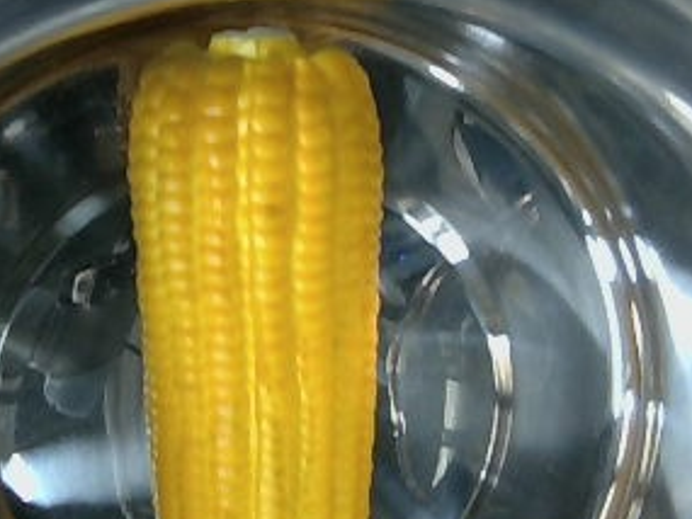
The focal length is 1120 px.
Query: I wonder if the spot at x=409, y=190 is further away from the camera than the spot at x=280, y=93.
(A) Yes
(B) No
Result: A
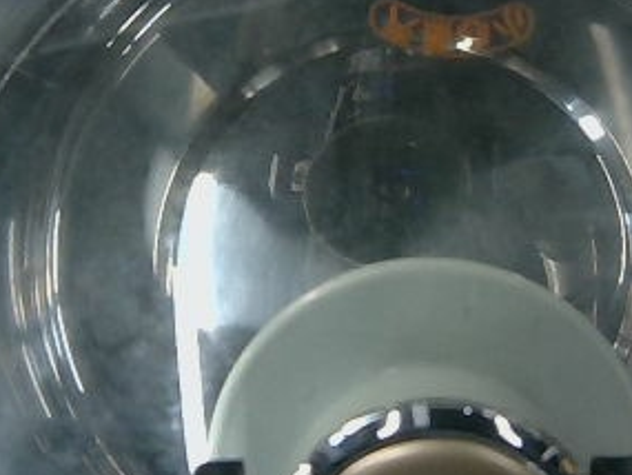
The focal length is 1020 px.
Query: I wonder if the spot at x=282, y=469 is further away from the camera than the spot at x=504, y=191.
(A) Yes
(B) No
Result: B
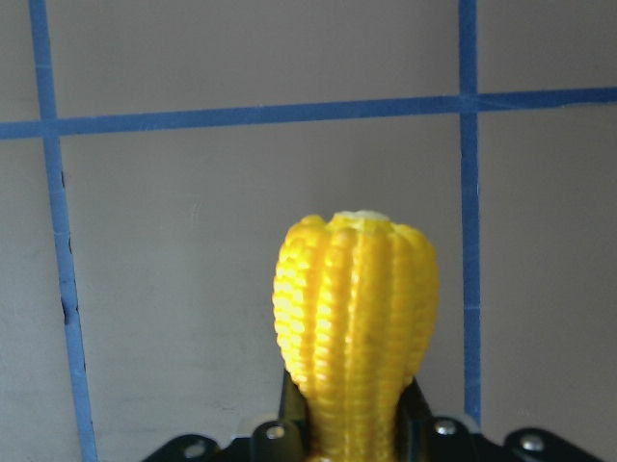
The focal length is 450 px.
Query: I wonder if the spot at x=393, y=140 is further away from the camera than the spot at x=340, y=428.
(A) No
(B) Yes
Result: B
